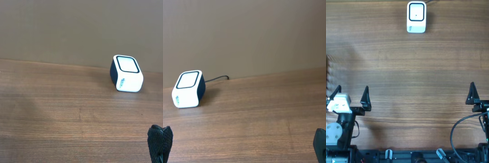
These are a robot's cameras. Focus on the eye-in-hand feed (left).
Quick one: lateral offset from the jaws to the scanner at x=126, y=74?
17.3 cm to the right
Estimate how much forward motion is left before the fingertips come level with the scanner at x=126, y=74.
37.2 cm
